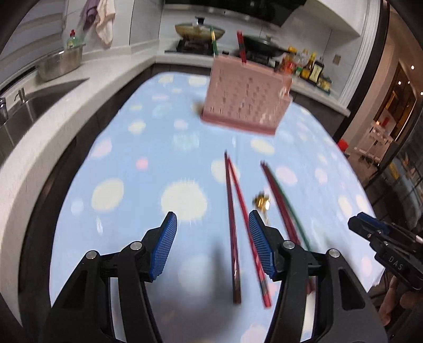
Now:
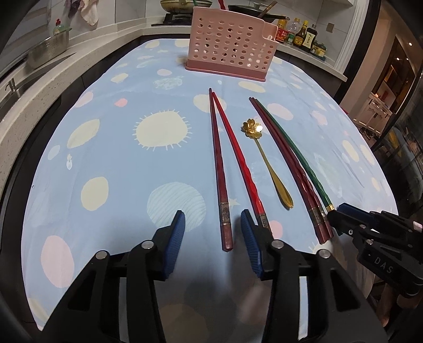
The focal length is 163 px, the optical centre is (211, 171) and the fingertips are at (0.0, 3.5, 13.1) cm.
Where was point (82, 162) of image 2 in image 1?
[112, 229]
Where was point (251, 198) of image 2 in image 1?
[256, 269]
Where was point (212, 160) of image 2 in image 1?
[228, 238]
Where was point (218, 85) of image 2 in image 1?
[232, 147]
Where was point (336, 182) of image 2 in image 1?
[326, 245]
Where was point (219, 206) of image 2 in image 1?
[233, 277]
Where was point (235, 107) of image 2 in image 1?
[247, 176]
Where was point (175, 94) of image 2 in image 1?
[193, 156]
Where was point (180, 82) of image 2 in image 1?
[197, 142]
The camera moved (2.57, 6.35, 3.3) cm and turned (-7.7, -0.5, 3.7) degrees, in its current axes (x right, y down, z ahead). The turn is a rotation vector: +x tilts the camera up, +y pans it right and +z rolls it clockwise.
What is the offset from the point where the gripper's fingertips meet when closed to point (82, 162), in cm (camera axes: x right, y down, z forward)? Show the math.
Same point in image 1: (112, 229)
Lens distortion: too large to triangulate
Depth ≈ 13.4 cm
Right of the camera ≈ -13.9 cm
Down from the camera ≈ -0.9 cm
From the fingertips = (right, down, depth) − fingertips = (-13.9, -0.9, 13.4) − (0.0, 3.5, 13.1) = (-13.9, -4.4, 0.3) cm
Is that point where the fingertips would close? no
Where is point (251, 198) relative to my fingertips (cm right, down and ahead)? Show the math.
Same point in image 1: (256, 269)
Lens distortion: too large to triangulate
Depth ≈ 14.3 cm
Right of the camera ≈ 3.6 cm
Down from the camera ≈ 2.5 cm
From the fingertips = (right, down, depth) − fingertips = (3.6, 2.5, 14.3) − (0.0, 3.5, 13.1) = (3.6, -1.0, 1.2) cm
Is that point where the fingertips would close? maybe
